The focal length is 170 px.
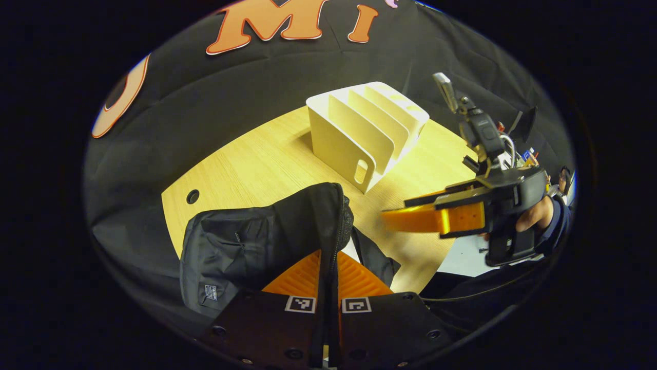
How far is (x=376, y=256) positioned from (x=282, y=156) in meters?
0.400

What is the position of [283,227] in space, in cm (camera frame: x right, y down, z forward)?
(-7.8, 8.3, 29.0)

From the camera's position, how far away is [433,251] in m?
0.316

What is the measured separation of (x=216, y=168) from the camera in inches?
18.13

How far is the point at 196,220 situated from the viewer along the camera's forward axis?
279mm

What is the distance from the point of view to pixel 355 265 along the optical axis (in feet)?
0.360

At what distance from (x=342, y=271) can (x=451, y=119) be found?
126.9cm

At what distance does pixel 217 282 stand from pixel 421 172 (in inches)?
24.46

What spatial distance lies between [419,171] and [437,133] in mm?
332

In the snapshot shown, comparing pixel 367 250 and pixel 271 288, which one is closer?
pixel 271 288

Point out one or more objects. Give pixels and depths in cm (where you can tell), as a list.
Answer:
- monitor [521, 126]
- wooden table [256, 159]: 47.7 cm
- white bookshelf [365, 139]: 38.7 cm
- black schoolbag [246, 241]: 27.9 cm

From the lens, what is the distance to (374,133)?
35.1 cm

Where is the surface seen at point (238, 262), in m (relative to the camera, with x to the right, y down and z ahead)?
(-0.167, 0.162, 0.254)

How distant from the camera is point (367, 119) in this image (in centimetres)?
34.6

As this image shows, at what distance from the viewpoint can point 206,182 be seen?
0.432 metres

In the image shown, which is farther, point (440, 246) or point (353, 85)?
point (353, 85)

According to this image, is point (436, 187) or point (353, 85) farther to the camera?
point (353, 85)

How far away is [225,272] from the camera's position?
0.236 m
